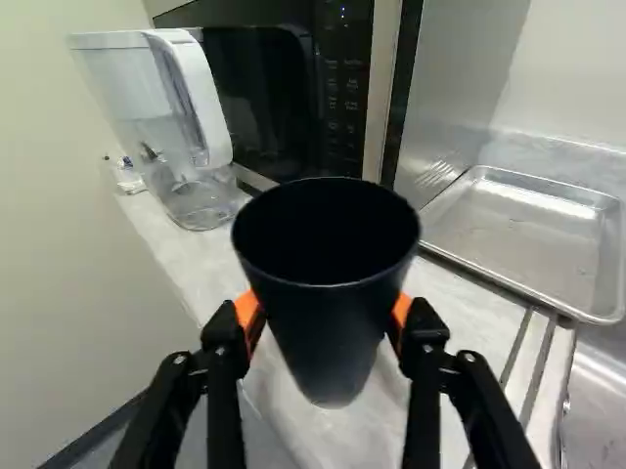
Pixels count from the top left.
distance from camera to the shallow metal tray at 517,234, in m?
0.353 meters
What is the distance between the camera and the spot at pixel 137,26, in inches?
19.1 inches
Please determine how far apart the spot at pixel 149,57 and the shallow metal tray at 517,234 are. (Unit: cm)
52.2 centimeters
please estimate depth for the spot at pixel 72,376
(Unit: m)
0.680 meters
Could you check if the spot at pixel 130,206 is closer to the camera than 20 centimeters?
No
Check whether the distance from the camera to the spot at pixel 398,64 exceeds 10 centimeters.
Yes
